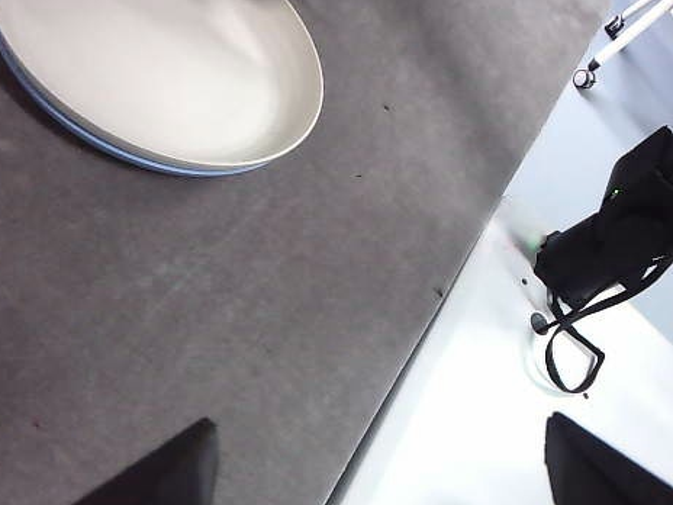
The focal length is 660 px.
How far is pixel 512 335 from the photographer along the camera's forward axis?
511 mm

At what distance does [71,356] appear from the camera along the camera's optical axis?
1.106 feet

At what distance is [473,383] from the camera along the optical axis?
0.470 metres

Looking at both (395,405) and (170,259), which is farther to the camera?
(395,405)

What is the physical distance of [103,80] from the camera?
40.9 centimetres

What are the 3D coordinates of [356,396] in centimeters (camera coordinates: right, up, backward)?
(1.2, -9.1, -41.3)

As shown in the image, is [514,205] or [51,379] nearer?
[51,379]

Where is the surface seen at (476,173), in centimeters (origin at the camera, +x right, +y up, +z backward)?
(12.2, 6.9, -57.0)

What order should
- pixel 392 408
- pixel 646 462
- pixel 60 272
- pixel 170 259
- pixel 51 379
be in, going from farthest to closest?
pixel 646 462 > pixel 392 408 > pixel 170 259 > pixel 60 272 > pixel 51 379

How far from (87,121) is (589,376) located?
42.1 centimetres

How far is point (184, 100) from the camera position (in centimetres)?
43.5

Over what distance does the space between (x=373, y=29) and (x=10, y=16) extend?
0.292 metres

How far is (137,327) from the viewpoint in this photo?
36.1 cm

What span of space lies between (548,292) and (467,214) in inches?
3.89

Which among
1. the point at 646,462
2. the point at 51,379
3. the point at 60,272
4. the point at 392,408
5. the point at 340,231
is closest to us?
the point at 51,379

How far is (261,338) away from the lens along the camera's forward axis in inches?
15.61

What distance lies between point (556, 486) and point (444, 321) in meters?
0.374

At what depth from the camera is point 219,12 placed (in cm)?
48.4

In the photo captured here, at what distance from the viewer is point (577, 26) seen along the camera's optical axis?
2.565ft

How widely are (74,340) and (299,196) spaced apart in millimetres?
178

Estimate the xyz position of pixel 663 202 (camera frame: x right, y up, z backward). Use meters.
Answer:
(0.219, 0.034, -0.429)

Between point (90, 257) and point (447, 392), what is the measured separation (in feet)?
0.808

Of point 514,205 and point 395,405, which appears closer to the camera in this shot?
point 395,405
